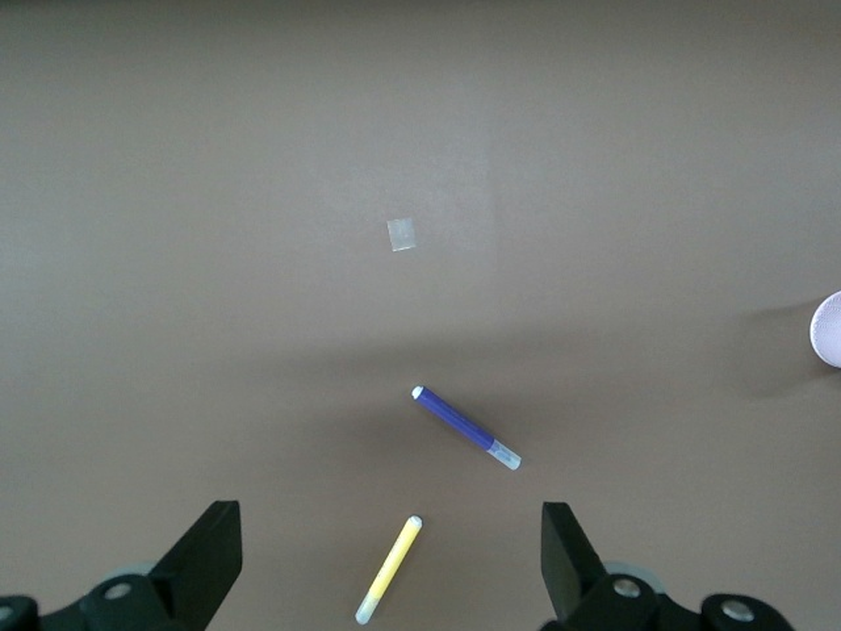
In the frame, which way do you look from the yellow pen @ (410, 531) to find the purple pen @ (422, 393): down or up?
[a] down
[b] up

[b]

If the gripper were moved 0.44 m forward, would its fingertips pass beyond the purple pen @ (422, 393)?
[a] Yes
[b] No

[a]

